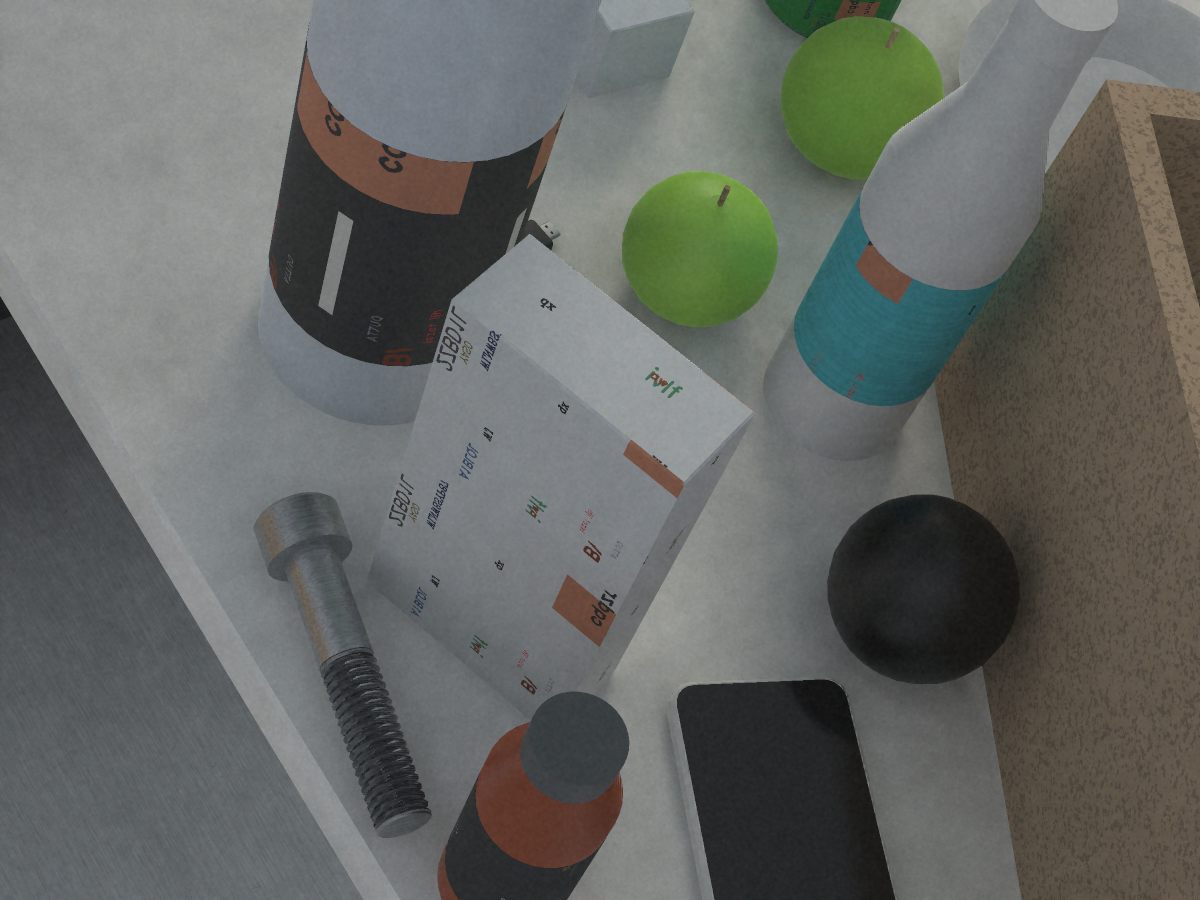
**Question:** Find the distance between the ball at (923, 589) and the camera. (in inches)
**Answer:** 28.4 inches

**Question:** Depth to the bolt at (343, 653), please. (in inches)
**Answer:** 27.5 inches

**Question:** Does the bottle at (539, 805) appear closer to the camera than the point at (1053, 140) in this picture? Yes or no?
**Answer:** yes

